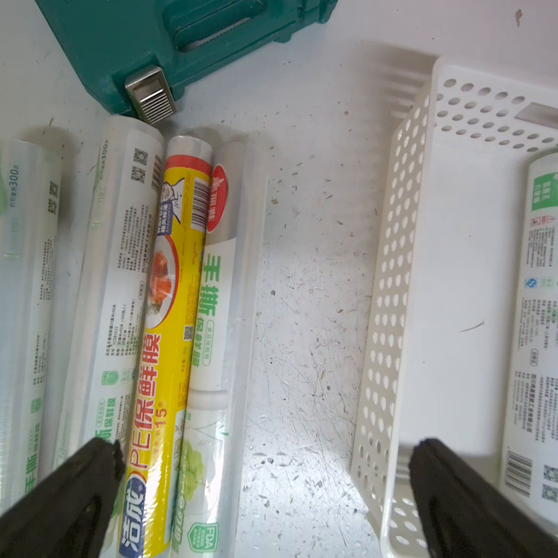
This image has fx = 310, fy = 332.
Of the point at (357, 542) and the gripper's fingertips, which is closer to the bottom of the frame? the point at (357, 542)
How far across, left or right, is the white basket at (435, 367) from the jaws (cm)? right by 15.9 cm
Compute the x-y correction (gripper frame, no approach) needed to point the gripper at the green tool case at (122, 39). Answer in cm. left by 10.9 cm, up by 13.3 cm
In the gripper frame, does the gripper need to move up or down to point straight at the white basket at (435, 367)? down
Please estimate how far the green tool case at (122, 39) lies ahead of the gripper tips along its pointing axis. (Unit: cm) 22.7 cm
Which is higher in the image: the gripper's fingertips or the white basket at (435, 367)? the white basket at (435, 367)
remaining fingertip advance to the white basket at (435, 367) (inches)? 6.4 in
